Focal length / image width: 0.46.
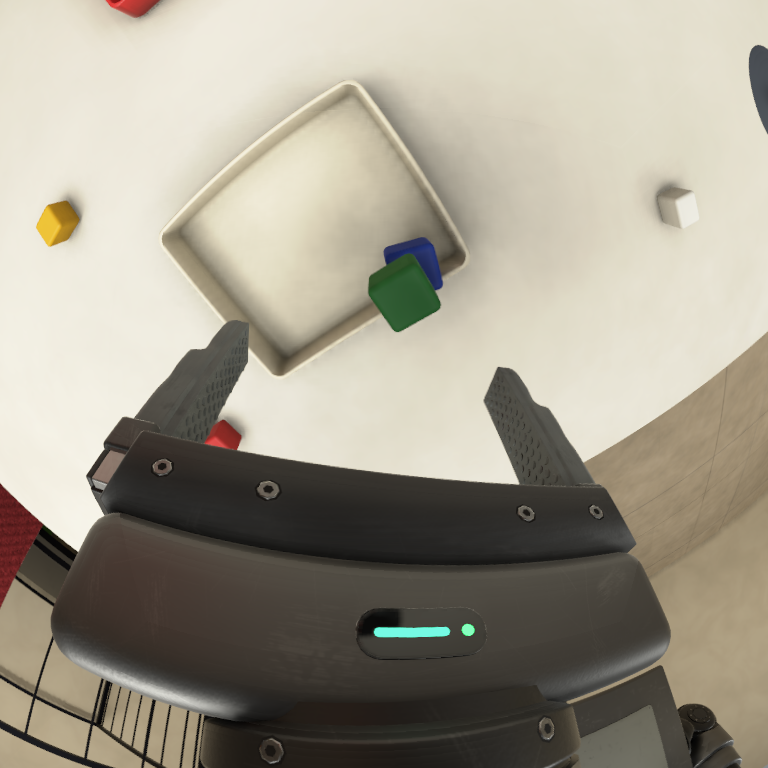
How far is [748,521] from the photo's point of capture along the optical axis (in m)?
2.069

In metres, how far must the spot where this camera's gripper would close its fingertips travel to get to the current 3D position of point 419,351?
0.094

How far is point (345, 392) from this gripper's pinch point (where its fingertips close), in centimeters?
10.8

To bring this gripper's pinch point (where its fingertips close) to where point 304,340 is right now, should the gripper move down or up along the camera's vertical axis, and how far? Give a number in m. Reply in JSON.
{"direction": "up", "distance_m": 0.020}

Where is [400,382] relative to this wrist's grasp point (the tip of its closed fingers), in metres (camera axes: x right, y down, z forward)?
(0.016, 0.008, 0.101)

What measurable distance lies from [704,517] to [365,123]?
362.9cm

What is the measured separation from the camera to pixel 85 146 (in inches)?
5.49

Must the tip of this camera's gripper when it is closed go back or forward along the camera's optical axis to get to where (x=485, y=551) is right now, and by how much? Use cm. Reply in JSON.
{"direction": "back", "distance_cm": 9.7}

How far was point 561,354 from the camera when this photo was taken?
24.6cm

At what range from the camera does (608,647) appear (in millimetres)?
38

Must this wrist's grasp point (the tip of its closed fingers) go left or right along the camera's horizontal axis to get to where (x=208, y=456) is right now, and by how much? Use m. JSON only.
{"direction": "left", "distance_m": 0.029}

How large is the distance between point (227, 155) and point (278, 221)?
0.055m

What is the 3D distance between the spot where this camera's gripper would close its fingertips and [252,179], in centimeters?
13.3

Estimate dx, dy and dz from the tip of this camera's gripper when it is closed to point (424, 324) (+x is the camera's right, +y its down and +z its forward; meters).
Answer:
(0.031, -0.030, 0.078)

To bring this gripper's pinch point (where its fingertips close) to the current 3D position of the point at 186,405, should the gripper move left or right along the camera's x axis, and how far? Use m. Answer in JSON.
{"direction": "left", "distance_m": 0.051}

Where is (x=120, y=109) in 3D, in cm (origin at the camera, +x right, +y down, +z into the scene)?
(-17.2, -18.0, 13.2)

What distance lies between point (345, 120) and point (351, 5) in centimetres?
8.1

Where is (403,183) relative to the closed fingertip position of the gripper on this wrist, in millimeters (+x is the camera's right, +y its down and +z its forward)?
(15, -105, 26)

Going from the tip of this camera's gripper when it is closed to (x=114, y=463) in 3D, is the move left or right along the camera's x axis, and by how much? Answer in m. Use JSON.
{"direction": "left", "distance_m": 0.056}

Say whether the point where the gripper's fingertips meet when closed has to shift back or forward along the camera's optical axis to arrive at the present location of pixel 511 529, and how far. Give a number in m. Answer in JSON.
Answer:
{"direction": "back", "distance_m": 0.092}
